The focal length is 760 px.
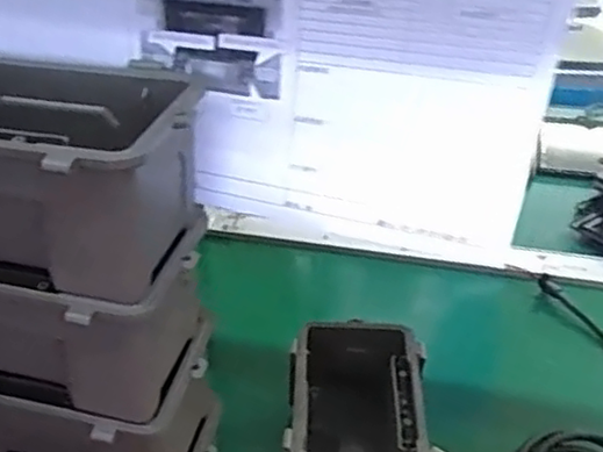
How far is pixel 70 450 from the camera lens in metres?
0.44

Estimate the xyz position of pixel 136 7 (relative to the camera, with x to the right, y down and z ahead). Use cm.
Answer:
(-8.2, -10.8, 36.9)

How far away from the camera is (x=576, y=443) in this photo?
60.4cm

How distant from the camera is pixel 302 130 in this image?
0.39 metres

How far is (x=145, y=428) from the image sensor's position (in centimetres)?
37.6

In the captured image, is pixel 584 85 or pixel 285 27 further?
pixel 584 85

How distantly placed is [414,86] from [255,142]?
8.4cm

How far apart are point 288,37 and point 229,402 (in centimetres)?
59.8

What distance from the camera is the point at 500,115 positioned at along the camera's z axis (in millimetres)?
356

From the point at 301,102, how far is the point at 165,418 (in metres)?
0.17

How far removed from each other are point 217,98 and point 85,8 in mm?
80

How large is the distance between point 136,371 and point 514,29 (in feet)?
0.78

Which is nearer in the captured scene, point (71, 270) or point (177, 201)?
point (71, 270)

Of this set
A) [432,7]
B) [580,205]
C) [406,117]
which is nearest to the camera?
[432,7]

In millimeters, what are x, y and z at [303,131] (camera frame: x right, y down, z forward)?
(0, -47, 385)

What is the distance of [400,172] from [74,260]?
0.536 feet

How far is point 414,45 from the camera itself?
34.9 centimetres

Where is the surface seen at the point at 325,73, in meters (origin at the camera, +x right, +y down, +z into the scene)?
(0.010, -0.072, 0.366)

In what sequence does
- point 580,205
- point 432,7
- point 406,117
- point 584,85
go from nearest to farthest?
point 432,7
point 406,117
point 580,205
point 584,85

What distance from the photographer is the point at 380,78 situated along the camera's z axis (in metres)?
0.36

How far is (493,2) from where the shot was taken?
1.058ft

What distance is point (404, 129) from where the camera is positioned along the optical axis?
0.37 m

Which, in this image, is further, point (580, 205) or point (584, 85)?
point (584, 85)
